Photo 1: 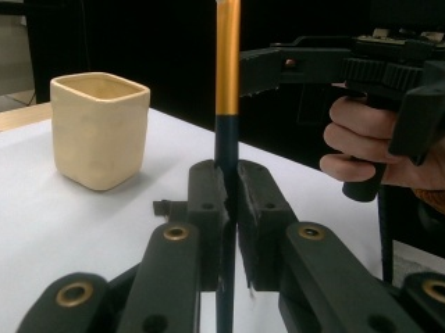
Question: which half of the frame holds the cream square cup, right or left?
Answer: left

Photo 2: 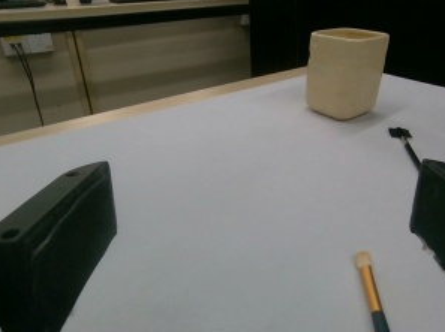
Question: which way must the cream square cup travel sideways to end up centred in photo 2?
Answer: left

